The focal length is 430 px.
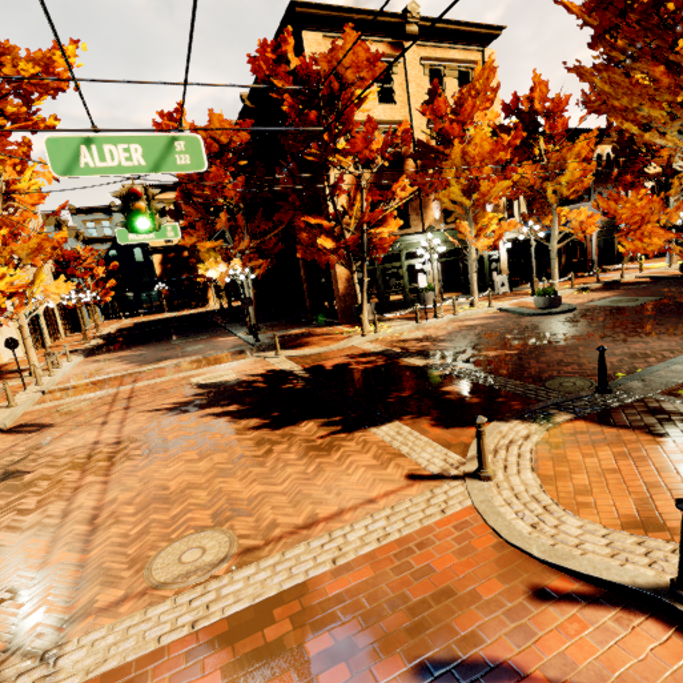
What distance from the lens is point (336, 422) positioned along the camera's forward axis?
28.4 ft

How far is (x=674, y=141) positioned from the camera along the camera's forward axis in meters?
6.98

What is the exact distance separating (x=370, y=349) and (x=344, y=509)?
9691mm

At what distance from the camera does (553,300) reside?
16267mm

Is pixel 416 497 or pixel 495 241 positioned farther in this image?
pixel 495 241

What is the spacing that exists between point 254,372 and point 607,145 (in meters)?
29.8

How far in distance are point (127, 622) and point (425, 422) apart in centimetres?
526

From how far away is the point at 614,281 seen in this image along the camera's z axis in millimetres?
21936

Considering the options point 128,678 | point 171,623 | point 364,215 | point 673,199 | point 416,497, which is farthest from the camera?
point 673,199

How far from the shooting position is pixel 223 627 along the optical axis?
4015mm

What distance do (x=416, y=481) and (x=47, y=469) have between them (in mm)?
7388

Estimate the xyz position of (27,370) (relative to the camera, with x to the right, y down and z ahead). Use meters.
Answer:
(-15.32, 1.45, 22.07)

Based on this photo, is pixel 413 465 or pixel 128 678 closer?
pixel 128 678

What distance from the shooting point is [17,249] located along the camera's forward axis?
1779 cm

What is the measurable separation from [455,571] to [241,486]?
3675 mm

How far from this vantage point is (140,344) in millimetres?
26975

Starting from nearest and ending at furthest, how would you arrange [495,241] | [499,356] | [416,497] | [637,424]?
[416,497] → [637,424] → [499,356] → [495,241]

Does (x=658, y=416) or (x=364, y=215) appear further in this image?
(x=364, y=215)

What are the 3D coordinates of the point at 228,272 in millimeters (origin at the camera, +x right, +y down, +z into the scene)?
(-5476, -3399, 21427)

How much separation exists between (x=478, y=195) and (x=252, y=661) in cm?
1825

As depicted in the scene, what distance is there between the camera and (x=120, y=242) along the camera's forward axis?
515 inches

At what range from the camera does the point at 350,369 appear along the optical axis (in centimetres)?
1268

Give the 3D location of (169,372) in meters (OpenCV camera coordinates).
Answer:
(-6.43, 1.17, 16.63)
